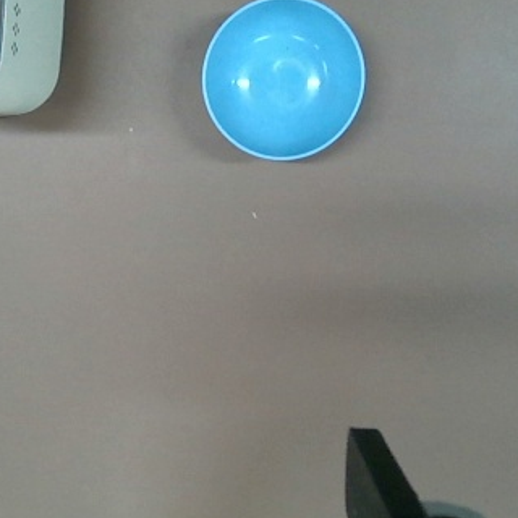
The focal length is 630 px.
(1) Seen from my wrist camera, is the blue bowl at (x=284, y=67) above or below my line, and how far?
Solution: Up by 17.0 centimetres
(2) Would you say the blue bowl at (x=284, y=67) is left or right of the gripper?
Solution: Right
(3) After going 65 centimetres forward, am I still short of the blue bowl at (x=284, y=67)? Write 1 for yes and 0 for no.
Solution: 0
